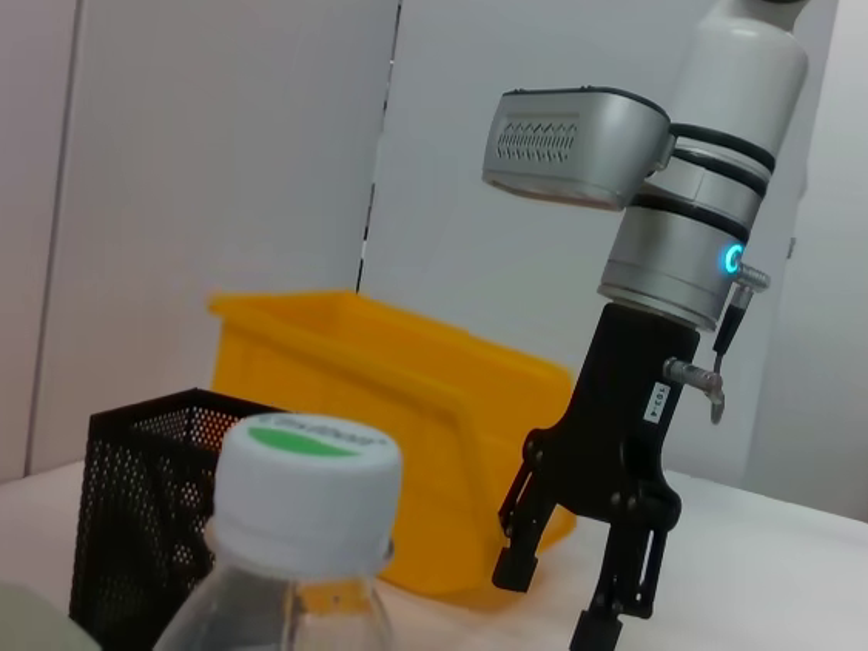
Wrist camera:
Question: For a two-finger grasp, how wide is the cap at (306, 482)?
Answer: 2.9 cm.

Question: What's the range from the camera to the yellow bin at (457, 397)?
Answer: 49.2 cm.

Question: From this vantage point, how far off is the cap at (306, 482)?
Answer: 14.3 cm.

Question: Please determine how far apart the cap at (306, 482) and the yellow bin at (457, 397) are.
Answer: 35.0 cm.

